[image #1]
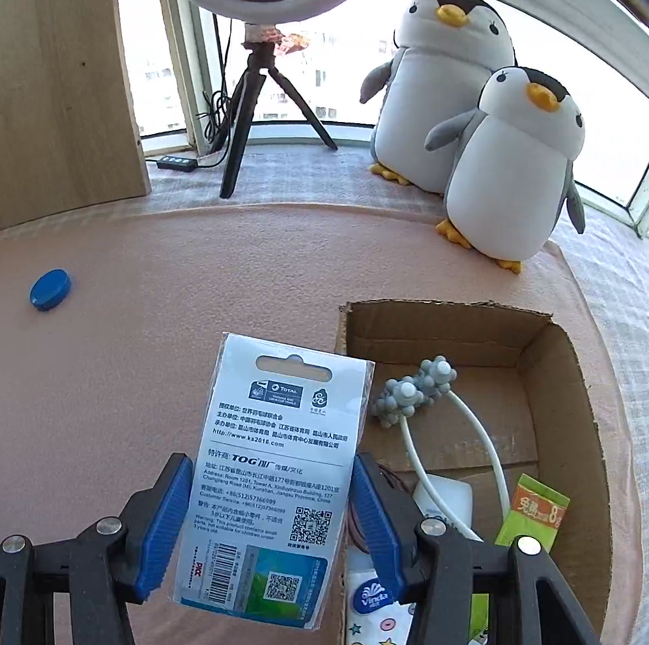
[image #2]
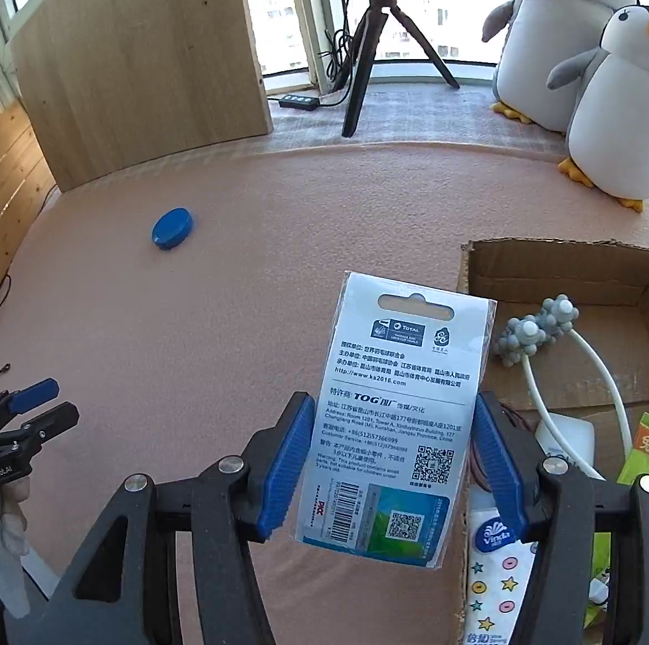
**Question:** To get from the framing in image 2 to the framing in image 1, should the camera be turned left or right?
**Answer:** Right

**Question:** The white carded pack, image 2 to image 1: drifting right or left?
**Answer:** Left

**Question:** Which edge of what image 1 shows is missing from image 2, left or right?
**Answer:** Right

